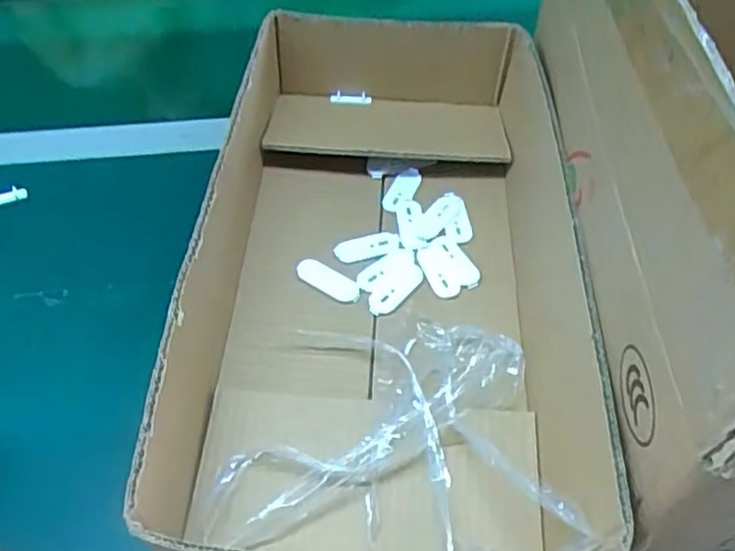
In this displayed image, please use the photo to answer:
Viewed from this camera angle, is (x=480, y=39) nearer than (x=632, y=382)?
No

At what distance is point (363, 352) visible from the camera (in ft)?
1.44

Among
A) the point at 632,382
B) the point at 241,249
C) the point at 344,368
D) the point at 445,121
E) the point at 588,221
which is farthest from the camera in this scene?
the point at 445,121

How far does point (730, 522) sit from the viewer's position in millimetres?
280

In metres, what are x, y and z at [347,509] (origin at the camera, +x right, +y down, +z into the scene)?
(-0.012, 0.131, 0.369)

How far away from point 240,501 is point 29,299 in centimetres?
23.2

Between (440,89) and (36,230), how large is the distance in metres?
0.36

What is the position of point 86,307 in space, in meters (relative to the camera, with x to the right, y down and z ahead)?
(-0.205, 0.024, 0.477)

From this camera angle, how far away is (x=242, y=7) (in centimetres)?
76.5

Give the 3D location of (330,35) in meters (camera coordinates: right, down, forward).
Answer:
(-0.030, -0.197, 0.543)

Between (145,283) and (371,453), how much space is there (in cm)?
22.5

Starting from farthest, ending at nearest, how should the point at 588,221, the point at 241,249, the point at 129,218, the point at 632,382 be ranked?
1. the point at 129,218
2. the point at 241,249
3. the point at 588,221
4. the point at 632,382

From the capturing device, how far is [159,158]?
57.2cm

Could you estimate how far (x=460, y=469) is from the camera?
15.33 inches

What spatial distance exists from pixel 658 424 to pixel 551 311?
406mm

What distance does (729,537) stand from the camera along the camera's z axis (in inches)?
11.74

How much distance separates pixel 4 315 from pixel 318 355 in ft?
0.75

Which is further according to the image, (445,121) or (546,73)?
(445,121)

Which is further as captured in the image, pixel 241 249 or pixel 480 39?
pixel 480 39

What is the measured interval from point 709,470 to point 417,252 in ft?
0.93

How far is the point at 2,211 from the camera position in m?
0.53

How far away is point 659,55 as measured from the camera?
0.893 feet

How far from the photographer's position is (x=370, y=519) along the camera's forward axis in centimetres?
36.5
